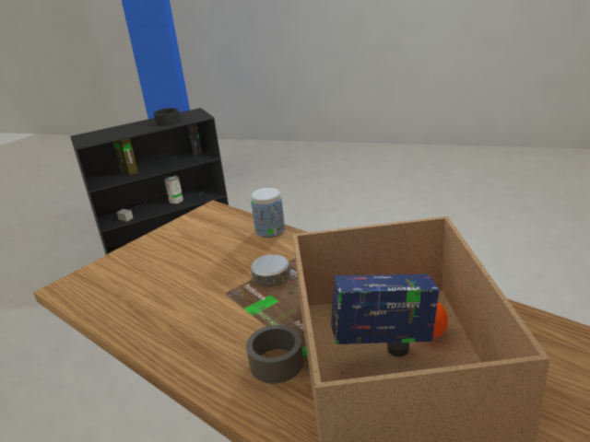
What's the distance to the jar at <267, 212> from the camera position?

1.34 m.

Tell me the distance between the camera and the spot at pixel <5, 343>.

2.31 m.

Depth to the box at <383, 308>, please.

0.87 m.

